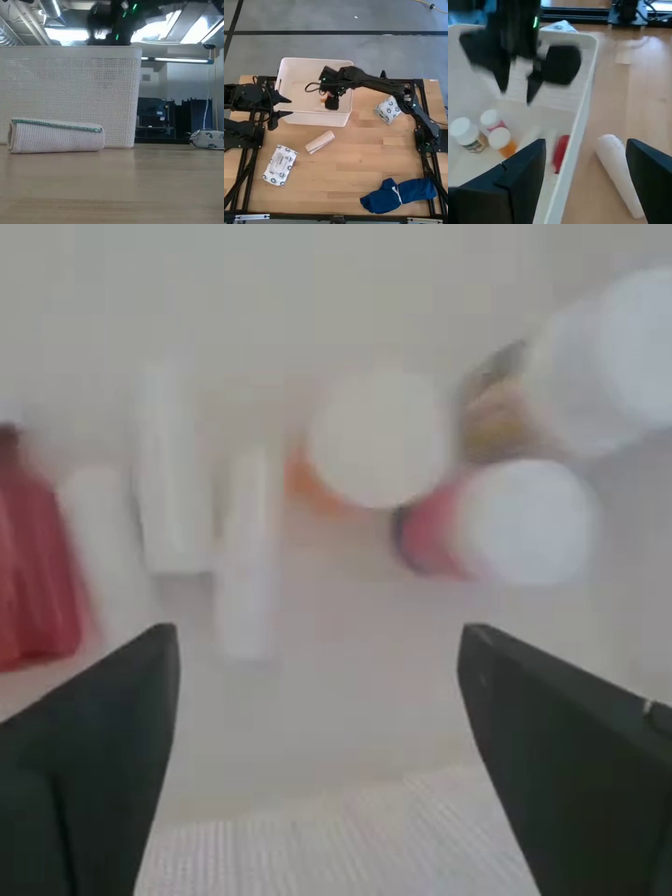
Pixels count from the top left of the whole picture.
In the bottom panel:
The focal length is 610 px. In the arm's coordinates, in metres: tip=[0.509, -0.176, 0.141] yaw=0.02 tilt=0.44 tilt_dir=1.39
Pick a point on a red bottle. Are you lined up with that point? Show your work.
Red bottle: pixel (2, 570)
Where the gripper would land: (248, 627)
Error right in the image ≈ -0.093 m
Error up in the image ≈ 0.022 m
Image right, in the arm's axes = (cos(yaw), sin(yaw)) = (cos(0.02), sin(0.02)) = (1.000, 0.020)
Image up, in the arm's axes = (-sin(yaw), cos(yaw)) = (-0.020, 1.000)
Move = error right * image right + error up * image up = -0.093 * (1.000, 0.020) + 0.022 * (-0.020, 1.000) = (-0.093, 0.020) m
Goal = tip + move = (0.509, -0.176) + (-0.093, 0.020) = (0.416, -0.156) m
Distance to move = sqrt((-0.093)^2 + 0.020^2) = 0.095 m
Lined up (within 0.02 m)? 0.095 >= 0.02, so no
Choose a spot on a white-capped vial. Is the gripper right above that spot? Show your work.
White-capped vial: pixel (627, 346)
Where the gripper would land: (248, 627)
Error right in the image ≈ 0.110 m
Error up in the image ≈ 0.090 m
Image right, in the arm's axes = (cos(yaw), sin(yaw)) = (cos(0.02), sin(0.02)) = (1.000, 0.020)
Image up, in the arm's axes = (-sin(yaw), cos(yaw)) = (-0.020, 1.000)
Move = error right * image right + error up * image up = 0.110 * (1.000, 0.020) + 0.090 * (-0.020, 1.000) = (0.108, 0.092) m
Goal = tip + move = (0.509, -0.176) + (0.108, 0.092) = (0.617, -0.084) m
Distance to move = sqrt(0.108^2 + 0.092^2) = 0.142 m
Lined up (within 0.02 m)? 0.142 >= 0.02, so no
